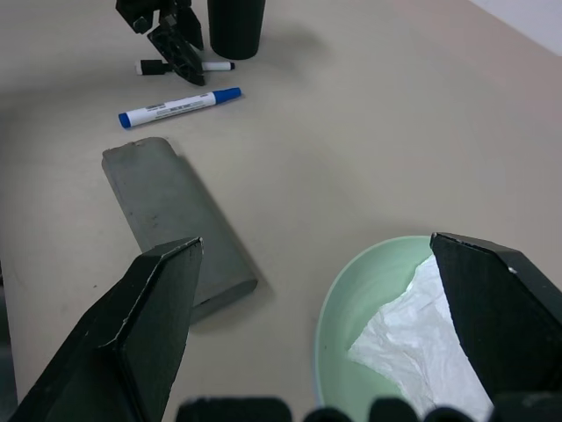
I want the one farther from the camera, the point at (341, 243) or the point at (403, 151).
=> The point at (403, 151)
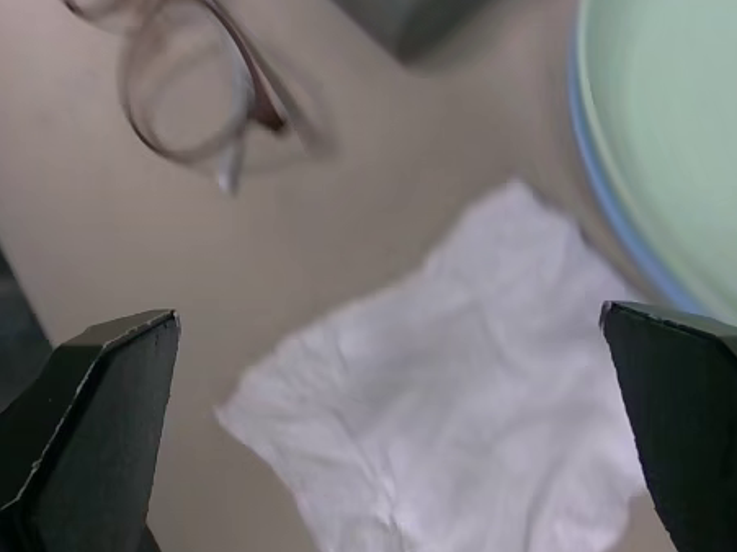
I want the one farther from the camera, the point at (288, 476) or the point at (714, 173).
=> The point at (714, 173)
